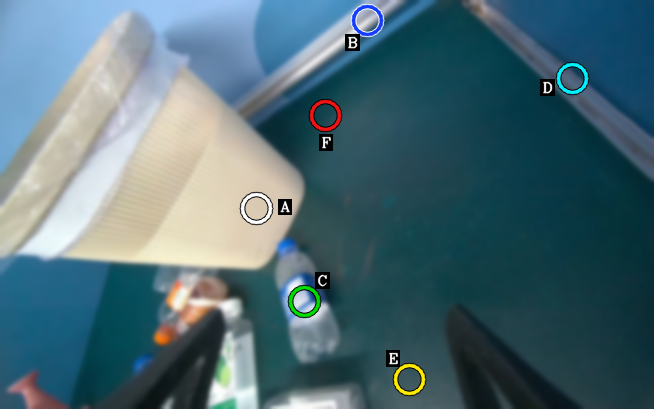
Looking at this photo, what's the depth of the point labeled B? 39.8 cm
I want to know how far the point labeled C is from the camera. 29.2 cm
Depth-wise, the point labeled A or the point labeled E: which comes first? the point labeled E
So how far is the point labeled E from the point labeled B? 49.0 cm
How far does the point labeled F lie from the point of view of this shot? 47.5 cm
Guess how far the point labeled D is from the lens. 28.1 cm
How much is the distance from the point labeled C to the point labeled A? 13.9 cm
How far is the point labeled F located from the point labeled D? 36.2 cm
